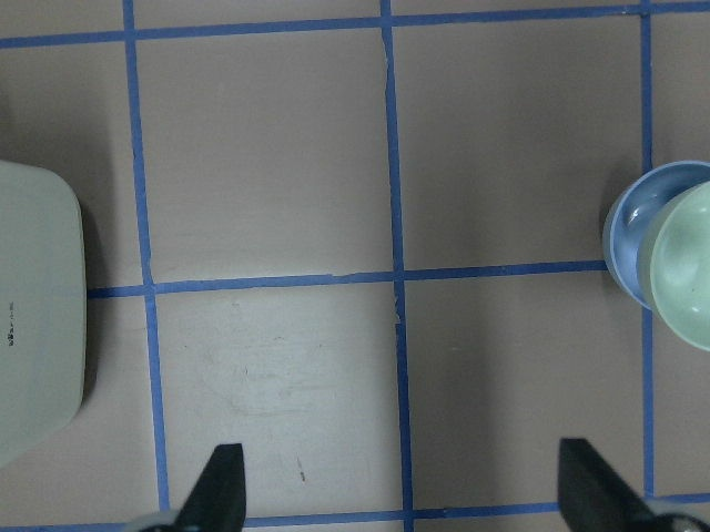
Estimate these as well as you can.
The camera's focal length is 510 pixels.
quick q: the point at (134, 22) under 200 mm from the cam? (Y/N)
N
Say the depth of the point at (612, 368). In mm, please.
Around 506 mm
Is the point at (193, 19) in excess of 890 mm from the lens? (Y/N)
N
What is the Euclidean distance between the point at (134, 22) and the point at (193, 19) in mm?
Around 56 mm
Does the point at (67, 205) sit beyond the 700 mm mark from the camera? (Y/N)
N
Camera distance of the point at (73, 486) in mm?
Around 511 mm
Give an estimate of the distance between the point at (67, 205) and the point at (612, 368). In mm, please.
Around 535 mm
